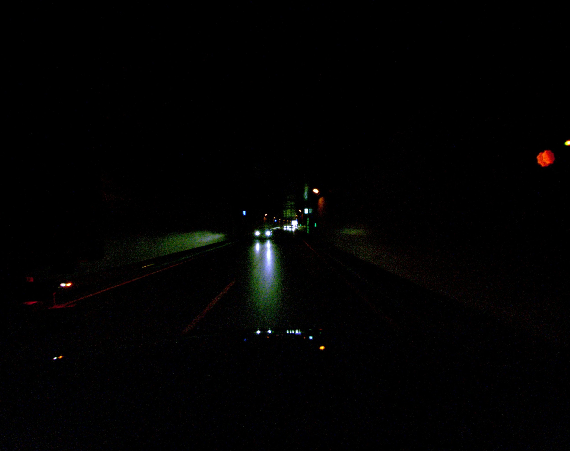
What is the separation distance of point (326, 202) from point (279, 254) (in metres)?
5.00

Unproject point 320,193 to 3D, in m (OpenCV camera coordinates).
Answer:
(2.80, -2.81, 16.38)

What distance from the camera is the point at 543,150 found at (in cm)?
207

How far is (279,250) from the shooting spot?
13704 millimetres

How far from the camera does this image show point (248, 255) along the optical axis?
11496mm

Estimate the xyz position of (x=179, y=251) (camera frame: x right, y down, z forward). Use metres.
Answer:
(-5.97, 1.33, 11.24)

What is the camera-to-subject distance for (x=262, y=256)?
1108cm

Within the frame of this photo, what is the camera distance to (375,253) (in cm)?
616

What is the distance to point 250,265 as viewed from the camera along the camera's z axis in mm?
8626

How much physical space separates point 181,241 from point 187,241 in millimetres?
725

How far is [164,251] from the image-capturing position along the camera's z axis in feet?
32.4

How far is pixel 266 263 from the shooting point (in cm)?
901

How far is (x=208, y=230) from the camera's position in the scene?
15.4 meters

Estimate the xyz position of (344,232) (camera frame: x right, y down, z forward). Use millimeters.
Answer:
(2814, 209, 9595)
